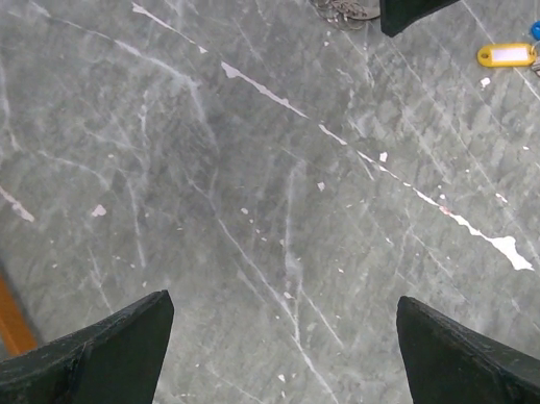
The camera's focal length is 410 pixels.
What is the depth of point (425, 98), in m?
0.36
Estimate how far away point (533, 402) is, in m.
0.07
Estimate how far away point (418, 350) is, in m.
0.13
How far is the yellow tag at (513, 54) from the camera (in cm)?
33.9
